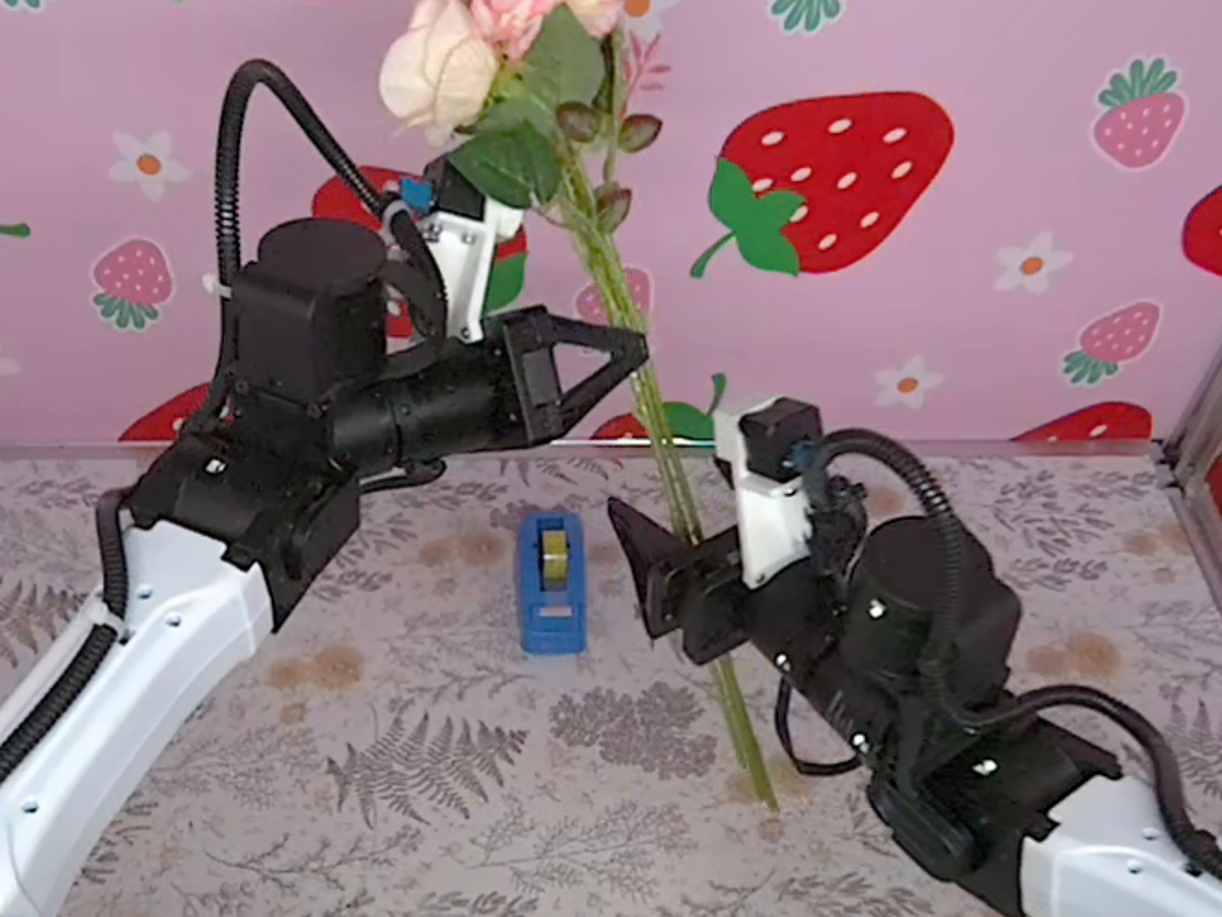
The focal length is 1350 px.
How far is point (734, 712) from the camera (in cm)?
79.4
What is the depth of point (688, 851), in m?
0.981
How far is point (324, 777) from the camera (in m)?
1.018
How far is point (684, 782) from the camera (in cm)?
101.7
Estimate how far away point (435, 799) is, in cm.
100.4
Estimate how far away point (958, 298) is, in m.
1.154
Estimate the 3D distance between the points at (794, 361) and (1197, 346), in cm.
35.2
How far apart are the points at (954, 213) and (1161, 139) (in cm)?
15.8
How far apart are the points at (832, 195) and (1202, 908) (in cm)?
70.2
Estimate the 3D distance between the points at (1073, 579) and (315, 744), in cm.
65.4
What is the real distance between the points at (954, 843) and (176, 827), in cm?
59.4
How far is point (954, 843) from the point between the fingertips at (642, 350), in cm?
29.4
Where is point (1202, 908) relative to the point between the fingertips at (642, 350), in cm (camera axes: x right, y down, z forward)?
19.1, 24.8, -19.7
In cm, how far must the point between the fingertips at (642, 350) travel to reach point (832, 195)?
44.5
